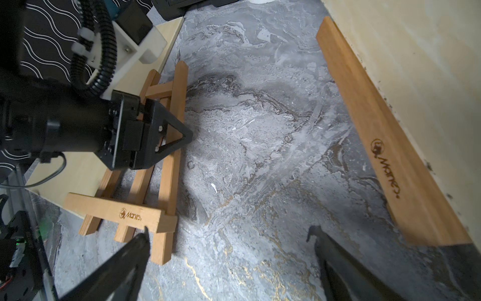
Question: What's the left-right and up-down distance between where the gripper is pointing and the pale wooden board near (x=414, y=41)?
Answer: right: 11.0 cm, up: 9.6 cm

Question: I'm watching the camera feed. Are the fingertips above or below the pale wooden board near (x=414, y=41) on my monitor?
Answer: below

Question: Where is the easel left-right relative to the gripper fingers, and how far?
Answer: left: 12.0 cm

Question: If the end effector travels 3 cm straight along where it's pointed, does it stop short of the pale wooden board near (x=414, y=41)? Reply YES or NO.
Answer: YES

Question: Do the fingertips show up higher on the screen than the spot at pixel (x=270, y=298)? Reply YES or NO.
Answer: YES

